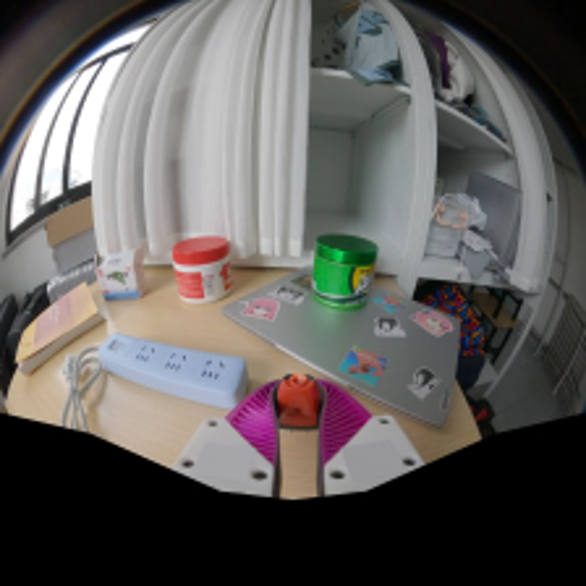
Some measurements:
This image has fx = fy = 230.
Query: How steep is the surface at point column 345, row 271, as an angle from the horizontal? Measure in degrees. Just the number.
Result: 90
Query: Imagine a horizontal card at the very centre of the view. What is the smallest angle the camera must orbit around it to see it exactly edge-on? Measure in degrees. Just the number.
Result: 29
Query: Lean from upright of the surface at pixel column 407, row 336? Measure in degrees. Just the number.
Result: 89
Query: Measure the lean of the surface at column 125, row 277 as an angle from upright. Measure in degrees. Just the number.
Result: 3
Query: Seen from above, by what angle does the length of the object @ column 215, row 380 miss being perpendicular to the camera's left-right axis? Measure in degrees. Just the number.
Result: 87
